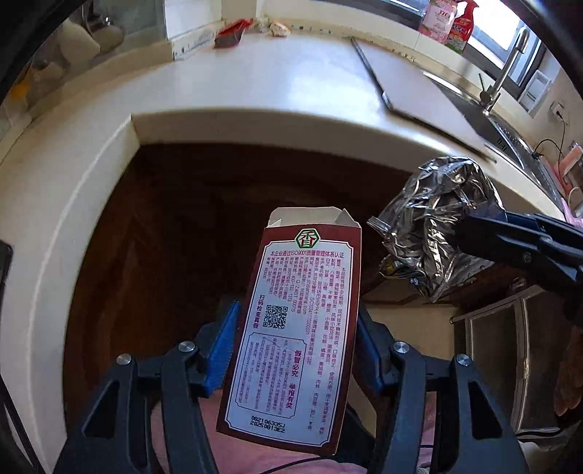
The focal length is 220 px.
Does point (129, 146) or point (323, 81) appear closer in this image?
point (129, 146)

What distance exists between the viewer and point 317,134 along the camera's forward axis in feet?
0.58

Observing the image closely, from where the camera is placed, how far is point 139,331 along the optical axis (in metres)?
0.25

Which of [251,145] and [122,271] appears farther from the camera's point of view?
[122,271]

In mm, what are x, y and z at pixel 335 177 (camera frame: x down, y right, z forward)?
(-74, 48, 228)

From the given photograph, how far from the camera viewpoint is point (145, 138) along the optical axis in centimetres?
17.4

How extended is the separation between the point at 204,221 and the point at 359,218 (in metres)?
0.24

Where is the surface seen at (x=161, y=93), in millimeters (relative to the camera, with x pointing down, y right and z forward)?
(-164, -137, 170)

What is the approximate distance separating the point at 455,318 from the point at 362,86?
1113 mm

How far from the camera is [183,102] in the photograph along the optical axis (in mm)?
159

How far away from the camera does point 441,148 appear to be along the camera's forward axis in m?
0.17

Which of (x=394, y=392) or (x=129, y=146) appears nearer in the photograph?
(x=394, y=392)

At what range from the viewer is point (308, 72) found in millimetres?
212

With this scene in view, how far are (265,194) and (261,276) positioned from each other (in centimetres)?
17.8

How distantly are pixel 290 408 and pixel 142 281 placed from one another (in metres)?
0.27

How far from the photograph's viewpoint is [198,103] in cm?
15.8

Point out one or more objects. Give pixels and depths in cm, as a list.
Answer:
- counter (254, 91): 17.2 cm
- crumpled wrapper (433, 226): 9.3 cm
- carton (291, 328): 10.0 cm

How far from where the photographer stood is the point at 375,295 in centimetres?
67.9
